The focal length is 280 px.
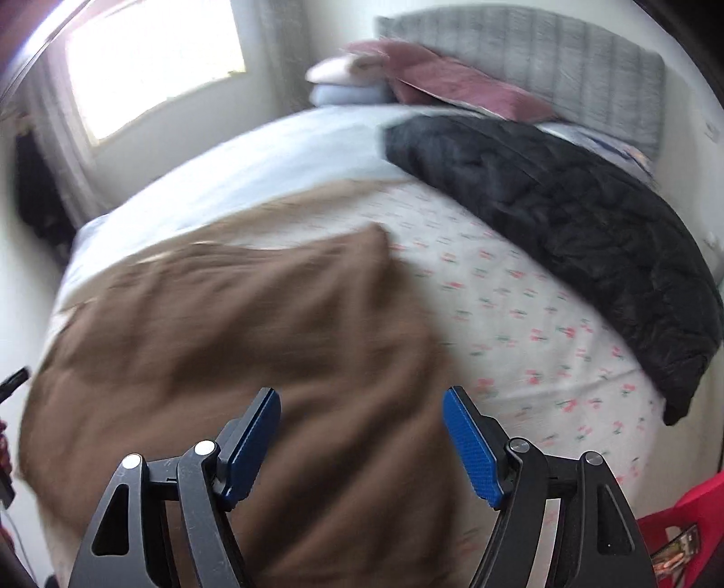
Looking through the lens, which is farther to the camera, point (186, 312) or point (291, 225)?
point (291, 225)

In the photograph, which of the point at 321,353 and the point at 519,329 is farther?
the point at 519,329

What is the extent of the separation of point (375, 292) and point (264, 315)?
3.22 inches

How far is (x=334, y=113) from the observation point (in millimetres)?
1020

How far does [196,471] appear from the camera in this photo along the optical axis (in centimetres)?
5.5

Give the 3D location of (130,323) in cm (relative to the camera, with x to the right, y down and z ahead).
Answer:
(-22.7, 0.7, 20.2)

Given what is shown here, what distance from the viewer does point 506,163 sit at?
26.5cm

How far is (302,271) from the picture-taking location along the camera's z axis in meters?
0.22

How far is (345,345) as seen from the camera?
16.9cm

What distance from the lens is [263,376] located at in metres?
0.16

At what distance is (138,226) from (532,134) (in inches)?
36.32

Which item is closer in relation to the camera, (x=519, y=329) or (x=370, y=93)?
(x=519, y=329)

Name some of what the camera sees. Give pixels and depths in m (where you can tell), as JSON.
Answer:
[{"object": "grey headboard", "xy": [542, 68]}, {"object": "black quilted jacket", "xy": [565, 226], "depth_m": 0.216}]

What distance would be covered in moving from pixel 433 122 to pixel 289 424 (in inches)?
16.83

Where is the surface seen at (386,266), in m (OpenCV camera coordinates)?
(0.019, -0.040, 0.225)

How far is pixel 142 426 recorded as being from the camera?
0.455 feet

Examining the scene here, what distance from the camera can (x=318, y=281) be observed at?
212 mm

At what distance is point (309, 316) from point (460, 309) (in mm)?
136
